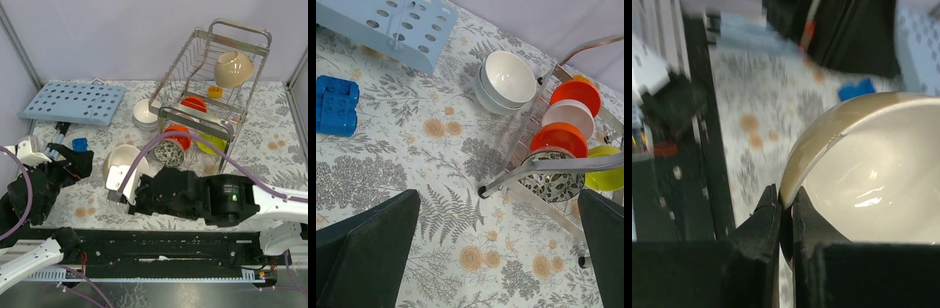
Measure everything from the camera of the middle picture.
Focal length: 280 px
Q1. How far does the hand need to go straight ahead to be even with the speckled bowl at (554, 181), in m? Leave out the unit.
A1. 0.226

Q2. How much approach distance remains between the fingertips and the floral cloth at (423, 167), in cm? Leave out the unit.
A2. 20.4

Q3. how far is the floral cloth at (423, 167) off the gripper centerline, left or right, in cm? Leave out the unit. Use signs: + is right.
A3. -13.5

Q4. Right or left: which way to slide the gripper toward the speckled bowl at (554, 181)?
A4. right

